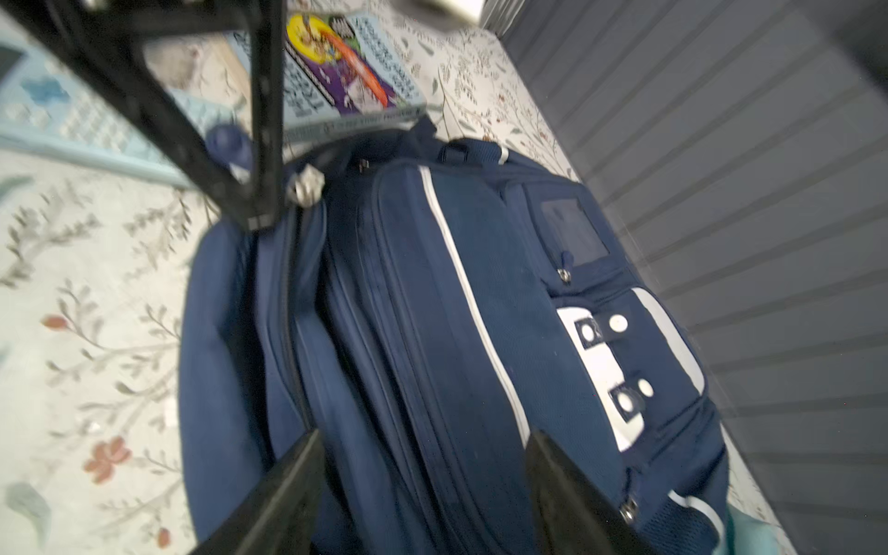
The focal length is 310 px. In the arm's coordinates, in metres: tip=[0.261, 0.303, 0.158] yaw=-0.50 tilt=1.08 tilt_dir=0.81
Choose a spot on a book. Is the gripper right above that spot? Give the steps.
Book: pixel (349, 87)
Where the gripper would land: (370, 456)
Gap right in the picture ≈ -0.036 m
Gap up in the picture ≈ 0.329 m
Picture right, in the arm's axes = (cos(yaw), sin(yaw)) = (cos(-0.50), sin(-0.50)) = (0.878, -0.479)
Picture up, in the arm's axes = (-sin(yaw), cos(yaw)) = (0.479, 0.878)
Move = gap right × picture right + gap up × picture up = -0.036 × (0.878, -0.479) + 0.329 × (0.479, 0.878) = (0.126, 0.306) m
New position = tip + move = (0.261, 0.303) + (0.126, 0.306) = (0.387, 0.609) m
Distance to move = √(0.126² + 0.306²) = 0.331 m
Lined up (within 0.02 m)? 0.331 ≥ 0.02, so no
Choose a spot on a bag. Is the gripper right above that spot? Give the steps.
Bag: pixel (439, 313)
Where the gripper would land: (370, 456)
Gap right in the picture ≈ 0.032 m
Gap up in the picture ≈ 0.067 m
Picture right, in the arm's axes = (cos(yaw), sin(yaw)) = (cos(-0.50), sin(-0.50)) = (0.878, -0.479)
Picture up, in the arm's axes = (-sin(yaw), cos(yaw)) = (0.479, 0.878)
Move = gap right × picture right + gap up × picture up = 0.032 × (0.878, -0.479) + 0.067 × (0.479, 0.878) = (0.060, 0.043) m
New position = tip + move = (0.261, 0.303) + (0.060, 0.043) = (0.321, 0.346) m
Distance to move = √(0.060² + 0.043²) = 0.074 m
Lined up (within 0.02 m)? 0.074 ≥ 0.02, so no
